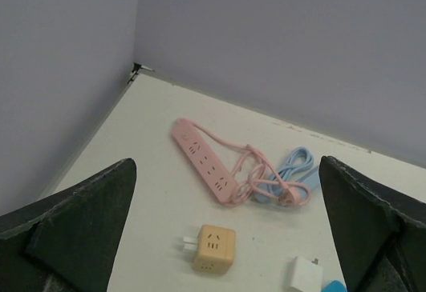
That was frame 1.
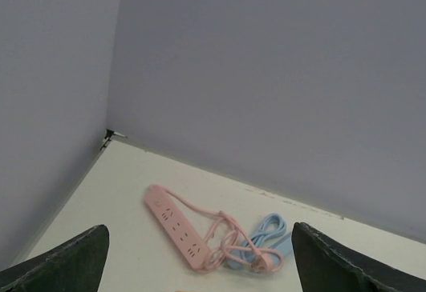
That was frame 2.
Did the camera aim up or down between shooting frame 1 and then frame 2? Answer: up
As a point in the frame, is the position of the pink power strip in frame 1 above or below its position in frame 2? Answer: above
